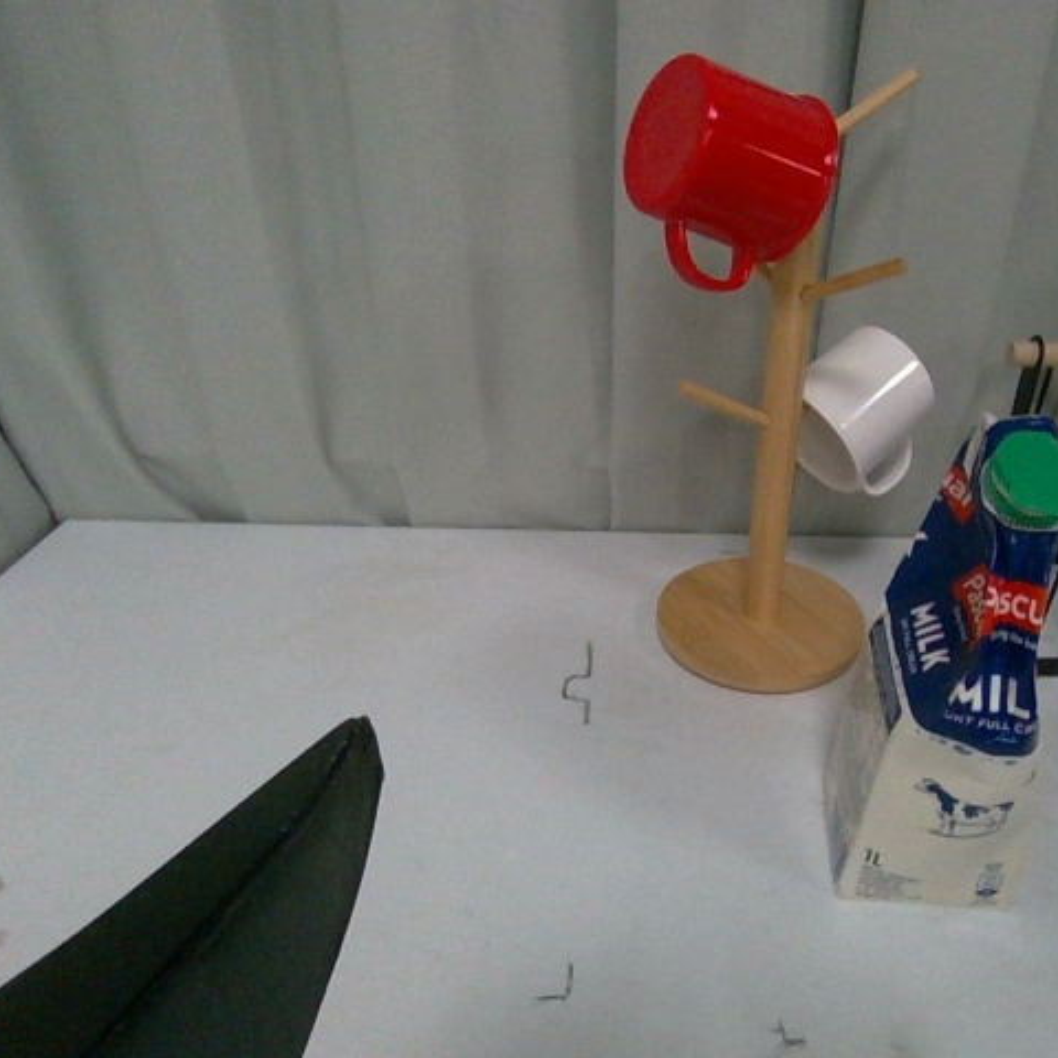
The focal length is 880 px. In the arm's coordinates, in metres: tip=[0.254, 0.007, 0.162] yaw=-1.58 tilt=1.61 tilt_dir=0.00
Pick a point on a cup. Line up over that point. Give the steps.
Cup: pixel (728, 155)
Where the gripper would land: below the image
Gap right in the image ≈ 0.023 m
Gap up in the image ≈ 0.299 m
Image right, in the arm's axes = (cos(yaw), sin(yaw)) = (cos(-1.58), sin(-1.58)) = (-0.009, -1.000)
Image up, in the arm's axes = (-sin(yaw), cos(yaw)) = (1.000, -0.009)
Move = gap right × image right + gap up × image up = 0.023 × (-0.009, -1.000) + 0.299 × (1.000, -0.009) = (0.299, -0.026) m
Target = tip + move = (0.254, 0.007) + (0.299, -0.026) = (0.553, -0.019) m
Length of the move = √(0.299² + (-0.026)²) = 0.300 m
Lined up before the move (within 0.02 m)? 0.300 ≥ 0.02, so no
